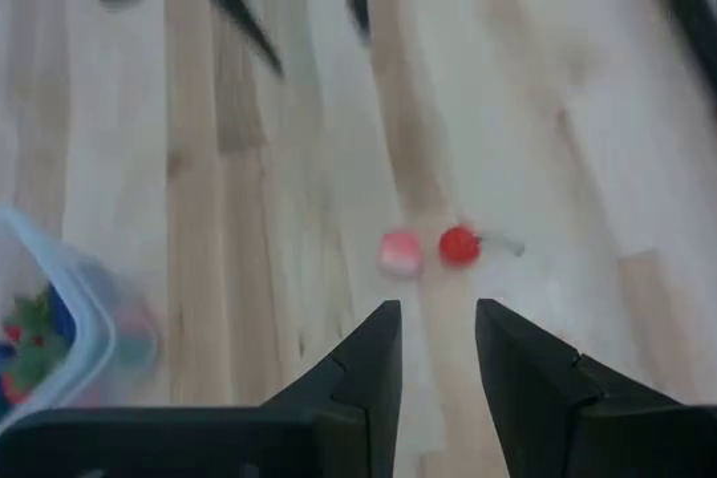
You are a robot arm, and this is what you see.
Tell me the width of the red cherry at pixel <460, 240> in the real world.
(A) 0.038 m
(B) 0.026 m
(B)
